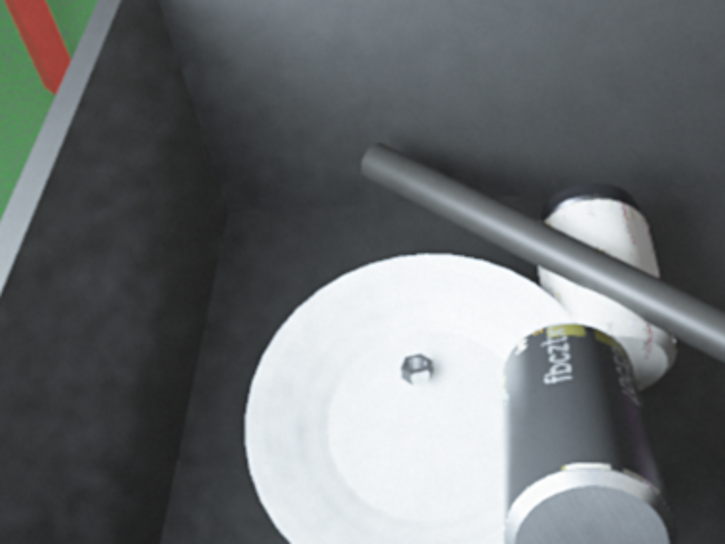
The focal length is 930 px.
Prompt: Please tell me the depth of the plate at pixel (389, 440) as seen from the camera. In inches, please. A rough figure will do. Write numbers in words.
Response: Twenty inches.

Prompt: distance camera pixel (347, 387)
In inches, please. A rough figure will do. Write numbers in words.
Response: Twenty inches.

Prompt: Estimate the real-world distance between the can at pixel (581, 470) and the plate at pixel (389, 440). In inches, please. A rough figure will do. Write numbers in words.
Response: Seven inches.

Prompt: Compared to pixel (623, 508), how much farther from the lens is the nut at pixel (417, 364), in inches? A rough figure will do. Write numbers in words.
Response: Seven inches.

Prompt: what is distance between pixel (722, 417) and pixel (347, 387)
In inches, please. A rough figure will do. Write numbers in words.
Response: Eight inches.

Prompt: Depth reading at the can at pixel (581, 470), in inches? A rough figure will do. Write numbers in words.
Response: Fourteen inches.

